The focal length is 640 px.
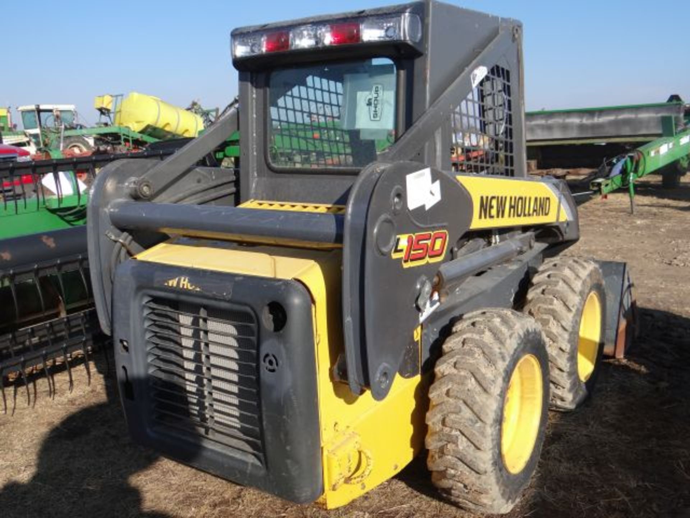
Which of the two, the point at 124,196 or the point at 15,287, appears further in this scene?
the point at 15,287

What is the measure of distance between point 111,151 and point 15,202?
458 inches

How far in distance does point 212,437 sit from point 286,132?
1.44 meters

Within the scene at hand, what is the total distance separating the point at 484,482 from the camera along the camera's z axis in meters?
2.44

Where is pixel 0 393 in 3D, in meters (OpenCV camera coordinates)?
(-2.32, 0.90, 4.28)

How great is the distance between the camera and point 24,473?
130 inches

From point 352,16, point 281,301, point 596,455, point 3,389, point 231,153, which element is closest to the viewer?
point 281,301

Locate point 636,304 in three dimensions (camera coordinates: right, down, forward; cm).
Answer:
(221, 34, 482)

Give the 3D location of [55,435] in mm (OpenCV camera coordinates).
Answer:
(-1679, 1022, 3689)

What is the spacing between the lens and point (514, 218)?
3.00 m

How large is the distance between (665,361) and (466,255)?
7.55ft

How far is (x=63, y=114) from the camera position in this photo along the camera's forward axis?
21.3 meters

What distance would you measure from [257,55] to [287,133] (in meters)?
0.38

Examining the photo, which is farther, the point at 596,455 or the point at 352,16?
the point at 596,455

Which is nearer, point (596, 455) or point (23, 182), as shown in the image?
point (596, 455)

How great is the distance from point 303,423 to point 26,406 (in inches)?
106

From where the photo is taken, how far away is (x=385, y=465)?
7.97 feet

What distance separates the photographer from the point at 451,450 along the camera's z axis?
2.39 meters

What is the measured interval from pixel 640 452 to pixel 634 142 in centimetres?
993

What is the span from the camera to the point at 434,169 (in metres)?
2.22

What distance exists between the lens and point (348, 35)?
8.50ft

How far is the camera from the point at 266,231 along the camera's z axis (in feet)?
7.29

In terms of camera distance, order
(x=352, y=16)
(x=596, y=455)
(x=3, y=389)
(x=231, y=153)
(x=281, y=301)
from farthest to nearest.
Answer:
1. (x=231, y=153)
2. (x=3, y=389)
3. (x=596, y=455)
4. (x=352, y=16)
5. (x=281, y=301)
